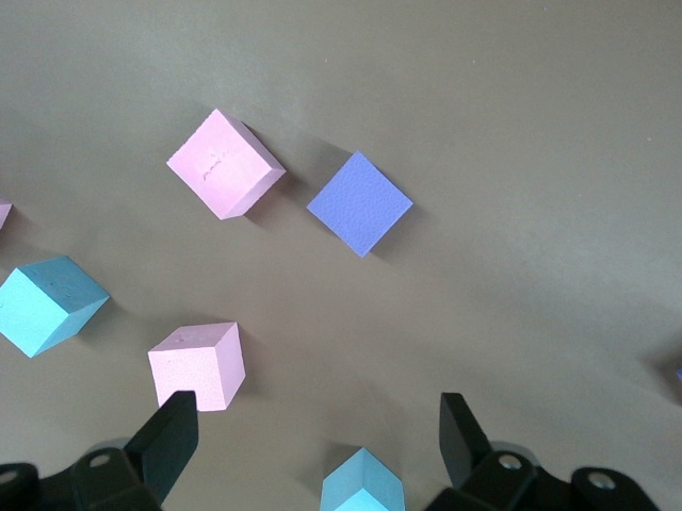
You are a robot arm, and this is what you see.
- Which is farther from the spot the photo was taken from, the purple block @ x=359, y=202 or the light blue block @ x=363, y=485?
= light blue block
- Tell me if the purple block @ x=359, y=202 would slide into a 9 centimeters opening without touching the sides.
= Yes.
